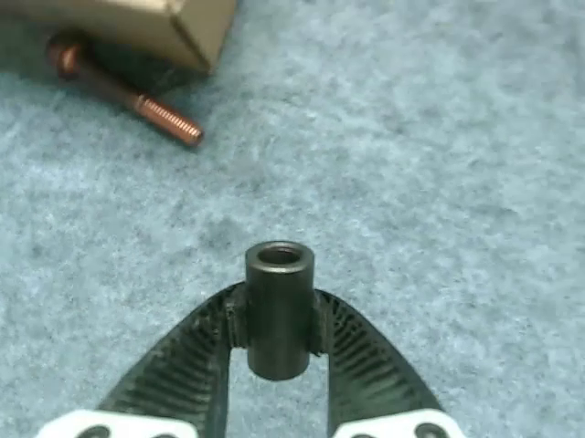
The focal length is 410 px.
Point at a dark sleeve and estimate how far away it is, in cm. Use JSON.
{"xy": [279, 292], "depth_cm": 10.5}
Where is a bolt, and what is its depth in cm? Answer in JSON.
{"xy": [123, 91], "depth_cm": 17.9}
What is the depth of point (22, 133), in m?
0.191
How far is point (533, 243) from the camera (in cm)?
17.0
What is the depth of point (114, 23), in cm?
15.5
